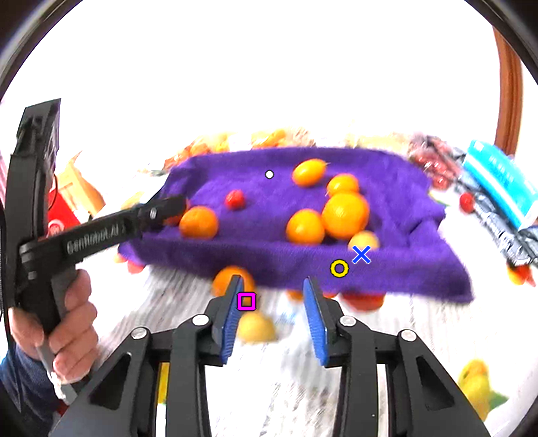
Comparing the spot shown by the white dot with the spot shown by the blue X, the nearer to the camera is the spot shown by the blue X.
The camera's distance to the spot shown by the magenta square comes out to 5.7 inches.
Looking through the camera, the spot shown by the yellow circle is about 5.5 inches away.
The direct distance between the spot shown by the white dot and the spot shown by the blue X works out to 8.2 inches.
